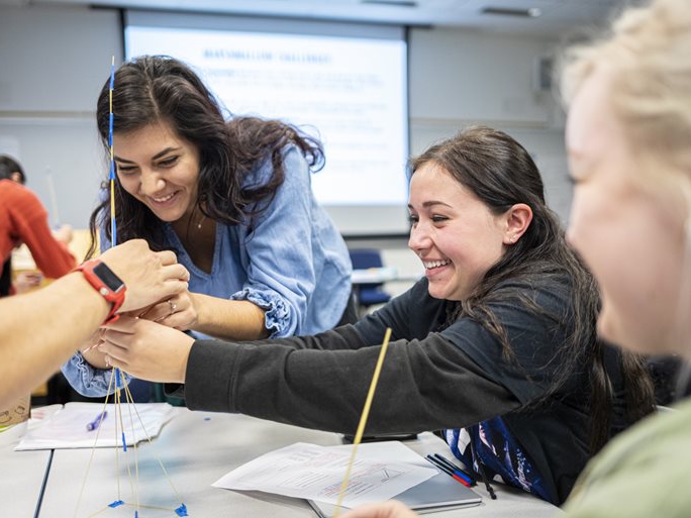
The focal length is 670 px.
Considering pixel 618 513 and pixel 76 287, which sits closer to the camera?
pixel 618 513

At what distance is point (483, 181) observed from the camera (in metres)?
1.30

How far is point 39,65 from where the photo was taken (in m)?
5.05

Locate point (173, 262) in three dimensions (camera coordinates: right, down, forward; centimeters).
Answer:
(-34, 1, 131)

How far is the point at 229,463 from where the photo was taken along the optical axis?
1275 mm

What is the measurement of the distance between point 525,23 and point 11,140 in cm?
443

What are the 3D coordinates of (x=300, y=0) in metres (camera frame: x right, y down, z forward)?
(-0.35, -1.98, 5.10)

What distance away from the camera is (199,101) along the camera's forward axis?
59.6 inches

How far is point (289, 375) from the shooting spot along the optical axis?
1.08m

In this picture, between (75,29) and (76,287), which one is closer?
(76,287)

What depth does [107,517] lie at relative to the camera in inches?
40.8

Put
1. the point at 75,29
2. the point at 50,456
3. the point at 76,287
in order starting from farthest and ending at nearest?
the point at 75,29 → the point at 50,456 → the point at 76,287

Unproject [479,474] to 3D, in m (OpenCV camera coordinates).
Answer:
(0.24, 0.38, 1.19)

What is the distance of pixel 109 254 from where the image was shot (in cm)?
107

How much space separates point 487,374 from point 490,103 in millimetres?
5562

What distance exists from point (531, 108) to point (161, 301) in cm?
576

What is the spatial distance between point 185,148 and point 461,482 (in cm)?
92

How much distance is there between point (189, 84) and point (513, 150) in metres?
0.75

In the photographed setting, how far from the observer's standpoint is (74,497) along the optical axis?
1116 mm

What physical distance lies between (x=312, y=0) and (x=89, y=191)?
230 cm

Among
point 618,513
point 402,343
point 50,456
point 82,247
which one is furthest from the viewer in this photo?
point 82,247

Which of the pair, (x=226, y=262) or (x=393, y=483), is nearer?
(x=393, y=483)

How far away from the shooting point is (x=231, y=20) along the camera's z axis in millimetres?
5347
